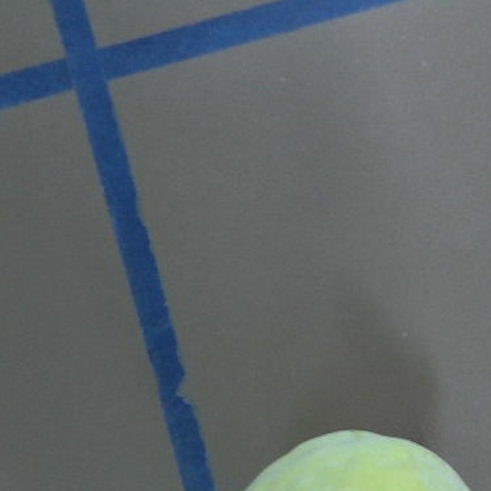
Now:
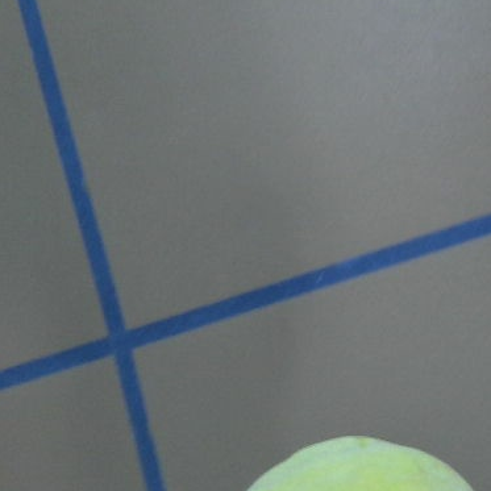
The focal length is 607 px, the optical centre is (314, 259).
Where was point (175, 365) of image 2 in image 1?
[182, 108]
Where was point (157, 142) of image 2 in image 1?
out of view
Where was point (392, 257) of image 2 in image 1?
out of view
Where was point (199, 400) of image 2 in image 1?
[221, 167]
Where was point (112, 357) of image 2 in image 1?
[72, 92]
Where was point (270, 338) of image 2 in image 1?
[340, 67]
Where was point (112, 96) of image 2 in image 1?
out of view
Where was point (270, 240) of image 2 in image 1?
out of view
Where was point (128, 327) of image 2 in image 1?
[98, 44]
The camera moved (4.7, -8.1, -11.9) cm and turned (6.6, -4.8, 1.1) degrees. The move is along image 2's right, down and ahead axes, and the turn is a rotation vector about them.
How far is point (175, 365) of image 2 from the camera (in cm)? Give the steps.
Match in image 1: (182, 108)
Lens distortion: small
Without the rotation = (182, 108) rotated by (-6.6, 4.8, -1.1) degrees = (235, 184)
Parallax in y = 184 - 365 = -181 px
Pixels from centre = 184 - 259 = -75 px
Depth = (focal length × move down - pixels from centre × move ahead) / parallax = (607 × (-8.1) - (-75) × (-11.9)) / (-181) = (-4916.7 - 892.5) / (-181) = -5809.2 / (-181) = 32.1 cm
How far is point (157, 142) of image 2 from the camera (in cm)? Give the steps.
Match in image 1: out of view, so can't triangulate
Depth ≈ 32.8 cm
